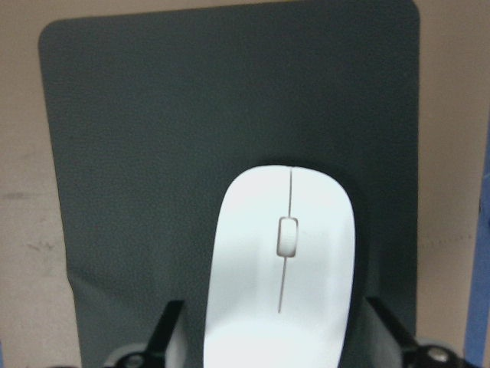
What's the fingertip-to-target distance if the target is the mouse?
Answer:
2.4cm
